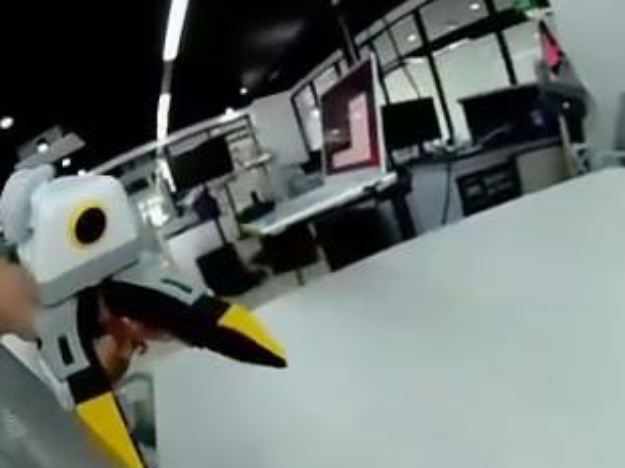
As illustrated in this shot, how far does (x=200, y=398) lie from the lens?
411 millimetres

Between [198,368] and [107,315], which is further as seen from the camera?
[198,368]

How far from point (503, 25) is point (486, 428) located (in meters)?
3.25

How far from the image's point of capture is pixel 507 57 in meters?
2.77

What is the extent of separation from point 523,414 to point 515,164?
1.93m

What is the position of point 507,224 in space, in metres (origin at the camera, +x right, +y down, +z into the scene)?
(0.304, -0.024, 0.629)

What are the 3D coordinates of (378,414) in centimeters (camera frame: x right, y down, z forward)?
(4.6, 13.0, 28.5)

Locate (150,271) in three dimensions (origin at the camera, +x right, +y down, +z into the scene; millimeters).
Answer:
(-106, 19, 263)

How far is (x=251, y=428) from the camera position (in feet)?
1.07

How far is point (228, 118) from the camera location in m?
4.25

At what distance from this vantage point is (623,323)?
10.67 inches

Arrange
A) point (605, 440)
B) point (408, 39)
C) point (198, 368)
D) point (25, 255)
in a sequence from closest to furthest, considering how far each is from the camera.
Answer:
point (605, 440) < point (25, 255) < point (198, 368) < point (408, 39)

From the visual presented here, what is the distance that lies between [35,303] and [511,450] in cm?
30.2

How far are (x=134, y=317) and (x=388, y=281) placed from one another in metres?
0.36

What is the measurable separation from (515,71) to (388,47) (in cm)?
132.5

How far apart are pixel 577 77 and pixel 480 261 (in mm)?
1934

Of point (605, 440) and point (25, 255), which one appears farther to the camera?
point (25, 255)

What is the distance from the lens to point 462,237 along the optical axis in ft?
2.09

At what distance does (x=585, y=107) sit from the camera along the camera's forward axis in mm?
1820

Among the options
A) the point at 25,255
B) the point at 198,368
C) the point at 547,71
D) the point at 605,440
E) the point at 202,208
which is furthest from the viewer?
the point at 202,208

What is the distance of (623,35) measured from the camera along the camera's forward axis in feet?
4.72

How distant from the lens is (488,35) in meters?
2.83
